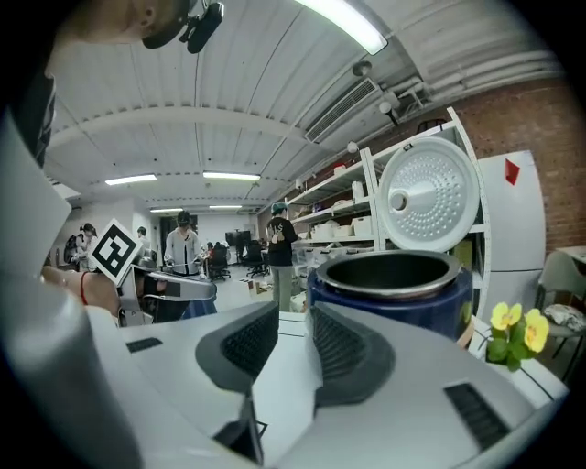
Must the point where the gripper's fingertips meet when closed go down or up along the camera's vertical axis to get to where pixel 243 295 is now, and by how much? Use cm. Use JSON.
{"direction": "down", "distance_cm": 113.4}

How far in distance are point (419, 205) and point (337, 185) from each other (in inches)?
76.37

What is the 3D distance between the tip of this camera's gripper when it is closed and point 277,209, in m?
1.70

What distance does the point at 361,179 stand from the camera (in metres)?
1.82

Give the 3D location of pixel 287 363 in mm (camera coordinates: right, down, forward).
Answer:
(-20, 285, 243)

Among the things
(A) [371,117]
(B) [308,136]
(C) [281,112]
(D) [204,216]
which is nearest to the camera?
(A) [371,117]

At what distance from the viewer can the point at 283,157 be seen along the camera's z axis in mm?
2767

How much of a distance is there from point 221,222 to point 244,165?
3094mm

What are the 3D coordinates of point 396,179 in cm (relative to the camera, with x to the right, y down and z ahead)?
(27.1, -15.1, 31.2)

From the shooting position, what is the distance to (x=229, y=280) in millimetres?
3659

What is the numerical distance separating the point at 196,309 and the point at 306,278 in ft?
5.41

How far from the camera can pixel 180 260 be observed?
145.3 centimetres

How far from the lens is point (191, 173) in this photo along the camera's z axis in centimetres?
271.1

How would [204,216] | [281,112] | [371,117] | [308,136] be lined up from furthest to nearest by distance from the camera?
[204,216]
[308,136]
[281,112]
[371,117]

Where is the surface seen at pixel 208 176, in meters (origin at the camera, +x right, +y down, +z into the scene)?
(-1.738, -1.172, 2.344)

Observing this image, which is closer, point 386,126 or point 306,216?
point 386,126

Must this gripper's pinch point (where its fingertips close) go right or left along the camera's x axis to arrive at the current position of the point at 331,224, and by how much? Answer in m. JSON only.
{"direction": "right", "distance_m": 0.552}

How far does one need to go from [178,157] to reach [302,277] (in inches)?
130.90

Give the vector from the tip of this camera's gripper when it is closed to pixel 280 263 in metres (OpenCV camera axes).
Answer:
(-0.186, 0.295, 1.587)

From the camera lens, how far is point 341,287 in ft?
0.48

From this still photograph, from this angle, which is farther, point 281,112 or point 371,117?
point 281,112

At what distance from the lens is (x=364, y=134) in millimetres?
1688

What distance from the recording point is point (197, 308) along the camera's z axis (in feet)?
3.61

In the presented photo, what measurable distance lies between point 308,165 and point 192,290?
357.4 centimetres

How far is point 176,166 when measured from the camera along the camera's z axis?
224.8 cm

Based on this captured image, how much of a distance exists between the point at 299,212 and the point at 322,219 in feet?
1.54
